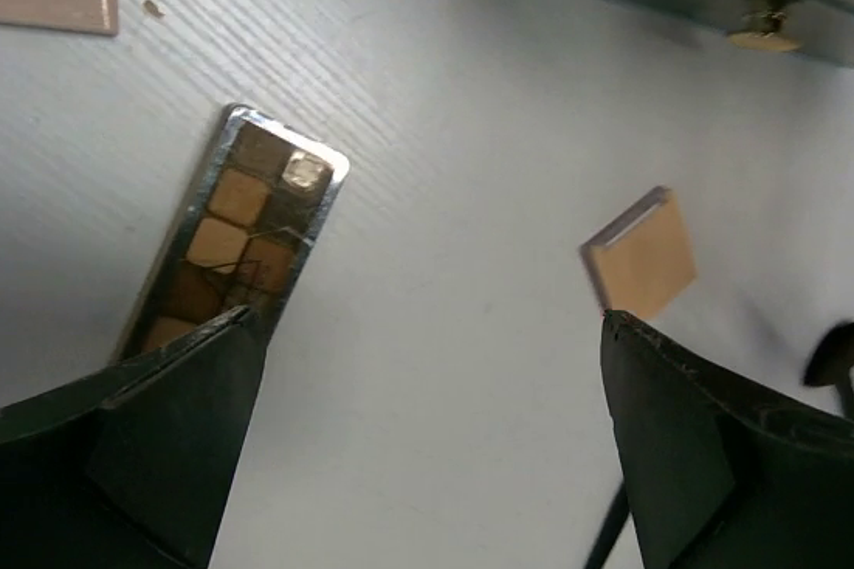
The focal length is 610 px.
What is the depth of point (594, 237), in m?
0.345
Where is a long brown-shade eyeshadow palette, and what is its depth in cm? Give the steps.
Position in the image: (244, 233)
Endpoints: (174, 227), (293, 283)
Apparent size = √((293 − 174)² + (283 − 227)²) = 132 px
True size ≈ 5.2 cm
Depth = focal length × true size / apparent size = 610 × 5.2 / 132 = 24.0 cm
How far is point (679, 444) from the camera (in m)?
0.096
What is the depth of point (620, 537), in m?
0.419
